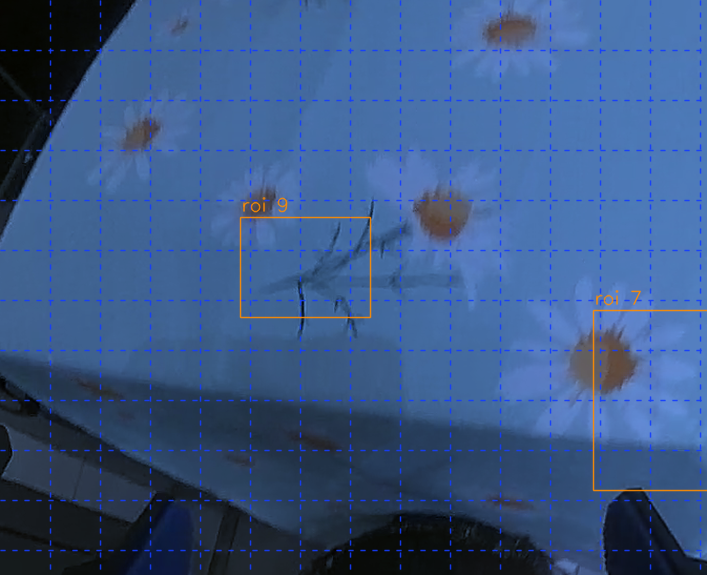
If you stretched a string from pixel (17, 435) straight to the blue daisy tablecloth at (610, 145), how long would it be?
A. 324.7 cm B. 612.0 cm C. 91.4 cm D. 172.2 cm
C
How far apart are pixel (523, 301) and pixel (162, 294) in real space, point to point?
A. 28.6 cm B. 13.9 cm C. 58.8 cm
B
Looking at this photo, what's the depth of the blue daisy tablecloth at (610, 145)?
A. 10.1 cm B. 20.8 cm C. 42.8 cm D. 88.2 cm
B
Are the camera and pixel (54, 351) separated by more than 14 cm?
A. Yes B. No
A
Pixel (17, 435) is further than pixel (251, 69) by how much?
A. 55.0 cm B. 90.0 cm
A
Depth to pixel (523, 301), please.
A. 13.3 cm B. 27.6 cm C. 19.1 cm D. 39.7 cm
C
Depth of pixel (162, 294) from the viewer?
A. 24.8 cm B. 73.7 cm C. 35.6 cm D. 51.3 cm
A
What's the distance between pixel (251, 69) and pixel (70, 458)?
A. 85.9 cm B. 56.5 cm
A
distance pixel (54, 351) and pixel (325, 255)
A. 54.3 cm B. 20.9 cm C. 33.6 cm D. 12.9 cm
D
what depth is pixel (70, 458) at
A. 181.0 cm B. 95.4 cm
B
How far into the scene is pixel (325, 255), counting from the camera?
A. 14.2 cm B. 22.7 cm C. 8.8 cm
B
